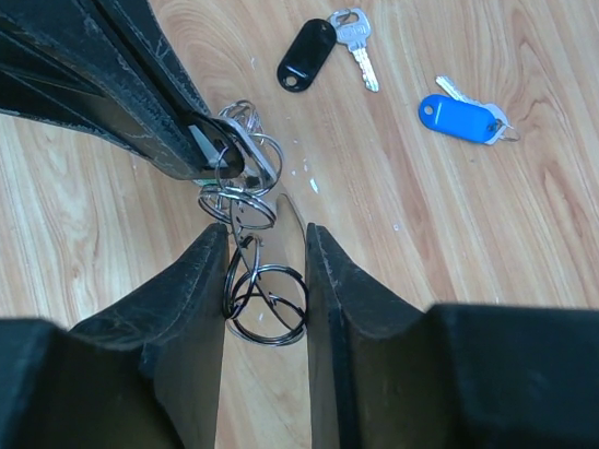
I'd like the distance from the camera to the blue tag at (461, 120). Use inches.
Answer: 11.0 inches
Tell me how wide the blue tag at (461, 120) is. Use inches.
Answer: 0.9 inches
What's the end-to-end length of the blue tag at (461, 120) (inches)?
Answer: 2.0 inches
